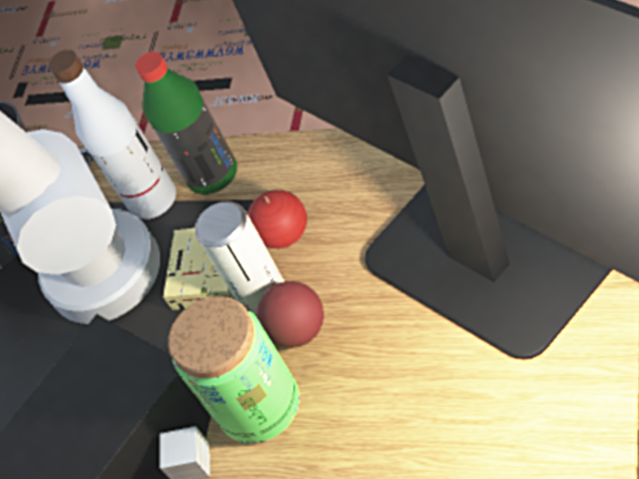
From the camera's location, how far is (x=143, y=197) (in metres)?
1.309

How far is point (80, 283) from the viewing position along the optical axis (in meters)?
1.256

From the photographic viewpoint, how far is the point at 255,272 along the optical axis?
116.1cm

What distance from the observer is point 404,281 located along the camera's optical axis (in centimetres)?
118.2

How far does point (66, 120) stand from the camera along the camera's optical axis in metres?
2.515

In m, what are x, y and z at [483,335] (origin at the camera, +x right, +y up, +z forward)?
(0.154, -0.091, 1.123)

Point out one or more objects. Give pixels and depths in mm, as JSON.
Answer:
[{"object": "bottle", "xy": [185, 126], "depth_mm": 1246}, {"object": "box", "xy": [77, 447], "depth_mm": 1112}, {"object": "monitor", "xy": [489, 106], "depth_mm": 955}]

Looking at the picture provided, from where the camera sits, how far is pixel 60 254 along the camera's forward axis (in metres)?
1.181

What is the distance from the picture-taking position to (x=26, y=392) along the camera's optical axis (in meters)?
1.246

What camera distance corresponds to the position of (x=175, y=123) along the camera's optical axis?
4.065 feet
